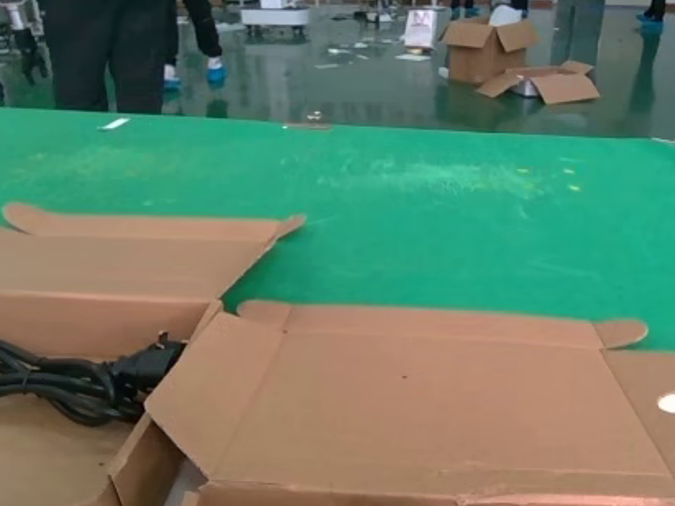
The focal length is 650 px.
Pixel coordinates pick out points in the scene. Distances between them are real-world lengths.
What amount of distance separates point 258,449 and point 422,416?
0.094 m

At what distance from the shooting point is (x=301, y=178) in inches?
30.94

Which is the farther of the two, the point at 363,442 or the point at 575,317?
the point at 575,317

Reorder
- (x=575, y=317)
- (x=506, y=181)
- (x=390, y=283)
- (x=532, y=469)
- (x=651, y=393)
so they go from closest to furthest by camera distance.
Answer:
(x=532, y=469) → (x=651, y=393) → (x=575, y=317) → (x=390, y=283) → (x=506, y=181)

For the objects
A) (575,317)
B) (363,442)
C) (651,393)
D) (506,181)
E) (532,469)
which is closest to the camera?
(532,469)

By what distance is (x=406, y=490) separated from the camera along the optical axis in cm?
30.2

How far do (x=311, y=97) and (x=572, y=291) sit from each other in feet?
11.059

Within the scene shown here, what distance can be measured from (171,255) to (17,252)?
132 millimetres

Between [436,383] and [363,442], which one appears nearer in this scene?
[363,442]

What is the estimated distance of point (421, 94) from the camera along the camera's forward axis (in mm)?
3721

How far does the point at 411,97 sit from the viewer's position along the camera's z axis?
3.688 metres

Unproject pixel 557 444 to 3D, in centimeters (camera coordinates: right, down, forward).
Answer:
(11.8, 10.3, 32.9)

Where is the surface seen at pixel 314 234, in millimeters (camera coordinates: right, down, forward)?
(-21, -18, 646)

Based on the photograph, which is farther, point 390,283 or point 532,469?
point 390,283

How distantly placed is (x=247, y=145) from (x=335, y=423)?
2.017ft

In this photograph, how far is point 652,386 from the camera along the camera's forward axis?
37.3 cm

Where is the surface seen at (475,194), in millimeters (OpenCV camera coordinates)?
(157, -66, 722)

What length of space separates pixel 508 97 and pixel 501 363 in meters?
3.453

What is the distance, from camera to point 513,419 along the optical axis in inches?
13.94

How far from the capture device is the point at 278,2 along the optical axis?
5.448 metres

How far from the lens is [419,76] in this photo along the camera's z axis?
4.159 m

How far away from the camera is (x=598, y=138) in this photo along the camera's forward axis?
88.1cm

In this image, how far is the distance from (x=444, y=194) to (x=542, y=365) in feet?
1.138
